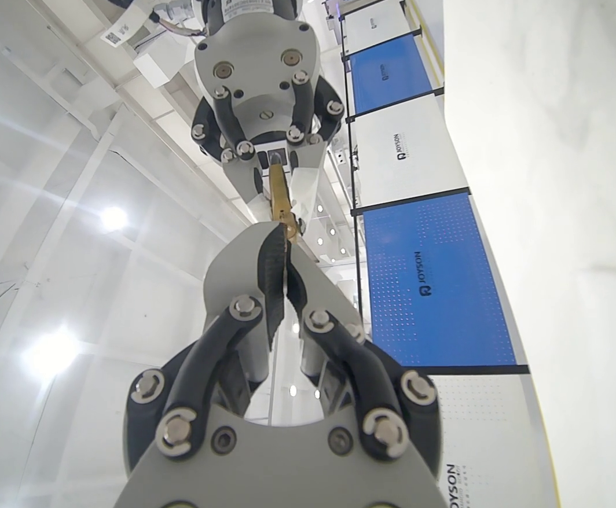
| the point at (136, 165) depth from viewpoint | 4071 millimetres. |
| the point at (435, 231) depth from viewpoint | 2459 millimetres. |
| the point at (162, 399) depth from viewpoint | 67 millimetres. |
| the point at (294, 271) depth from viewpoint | 110 millimetres. |
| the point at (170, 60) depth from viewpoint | 3633 millimetres. |
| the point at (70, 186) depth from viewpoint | 3256 millimetres. |
